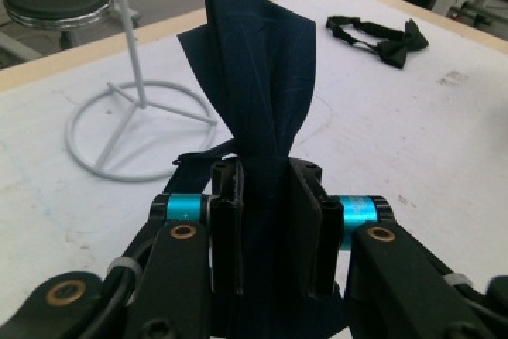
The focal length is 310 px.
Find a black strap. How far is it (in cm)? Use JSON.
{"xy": [405, 41], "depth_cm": 41.8}
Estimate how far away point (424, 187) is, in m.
0.275
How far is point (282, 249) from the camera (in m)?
0.086
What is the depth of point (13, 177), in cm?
24.6
